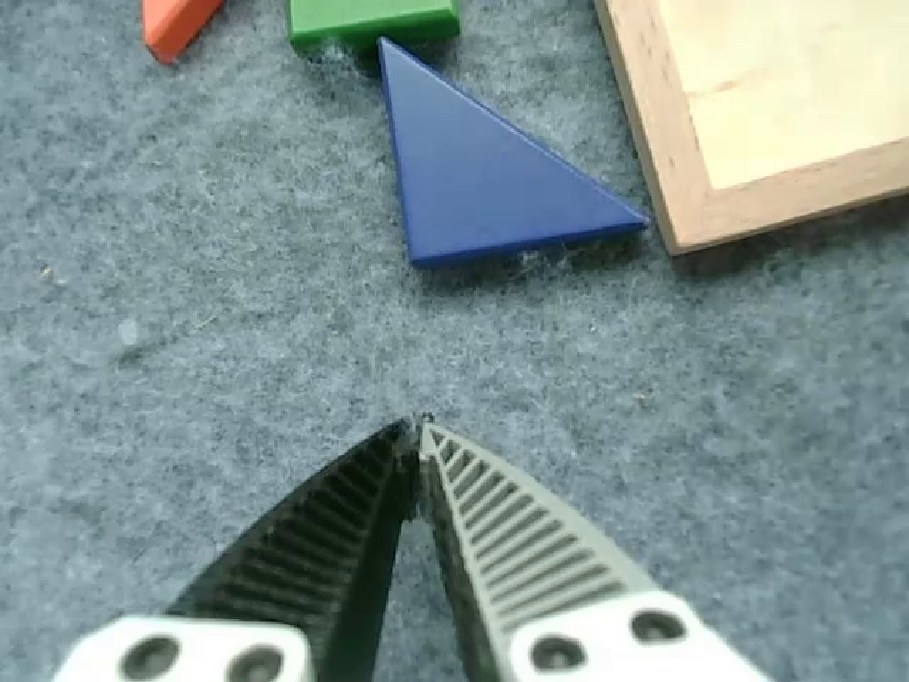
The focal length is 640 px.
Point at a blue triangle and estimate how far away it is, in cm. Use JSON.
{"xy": [485, 191], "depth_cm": 12.6}
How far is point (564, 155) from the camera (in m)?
0.135
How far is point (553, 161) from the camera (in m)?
0.125
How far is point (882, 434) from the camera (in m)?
0.126
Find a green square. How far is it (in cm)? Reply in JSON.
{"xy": [355, 22], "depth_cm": 13.0}
